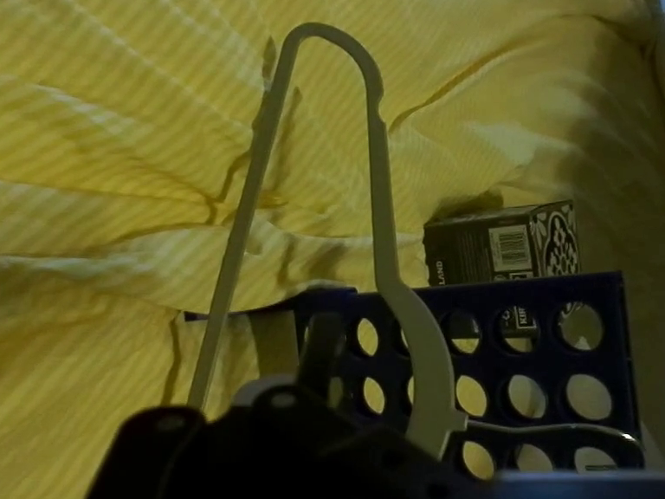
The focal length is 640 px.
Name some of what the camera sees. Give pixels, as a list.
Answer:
- hanger [378, 178]

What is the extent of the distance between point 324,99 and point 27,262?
0.759 feet

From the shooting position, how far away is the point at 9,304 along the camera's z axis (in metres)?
0.264

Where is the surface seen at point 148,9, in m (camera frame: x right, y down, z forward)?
(-0.097, -0.127, 0.350)

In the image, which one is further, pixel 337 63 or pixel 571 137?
pixel 571 137

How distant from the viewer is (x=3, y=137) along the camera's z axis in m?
0.297

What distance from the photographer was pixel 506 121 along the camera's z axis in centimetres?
71.1

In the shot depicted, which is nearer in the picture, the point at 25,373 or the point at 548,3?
the point at 25,373

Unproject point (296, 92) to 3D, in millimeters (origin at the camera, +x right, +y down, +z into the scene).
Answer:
(-22, -100, 409)

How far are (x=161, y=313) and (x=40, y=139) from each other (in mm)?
98

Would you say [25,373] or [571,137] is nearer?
[25,373]

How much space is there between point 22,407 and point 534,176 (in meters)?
0.635

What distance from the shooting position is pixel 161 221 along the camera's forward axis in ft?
1.139

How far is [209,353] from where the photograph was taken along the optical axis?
0.347 metres

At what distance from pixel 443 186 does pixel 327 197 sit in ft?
0.624

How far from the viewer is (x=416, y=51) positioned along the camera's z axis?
0.560m

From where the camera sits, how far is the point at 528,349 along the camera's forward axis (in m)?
0.312

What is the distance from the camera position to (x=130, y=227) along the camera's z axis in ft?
1.090
